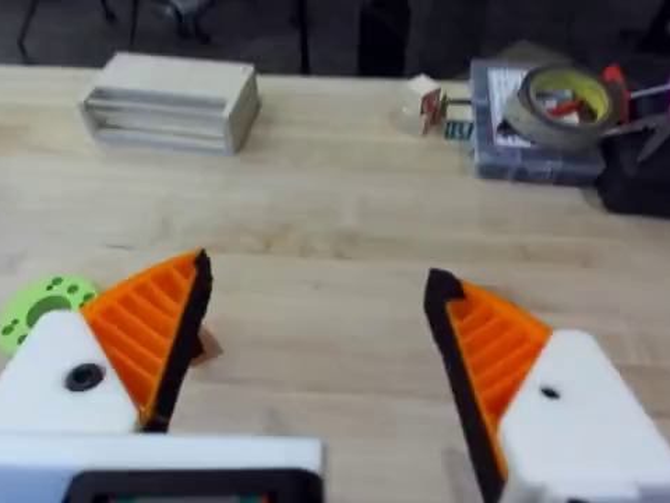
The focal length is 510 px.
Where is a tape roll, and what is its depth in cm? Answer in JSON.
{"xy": [556, 133], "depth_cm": 52.8}
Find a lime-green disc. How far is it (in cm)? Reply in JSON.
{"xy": [60, 292], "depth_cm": 45.9}
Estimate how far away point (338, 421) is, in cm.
40.2
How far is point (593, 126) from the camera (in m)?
0.524
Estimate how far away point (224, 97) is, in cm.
58.2
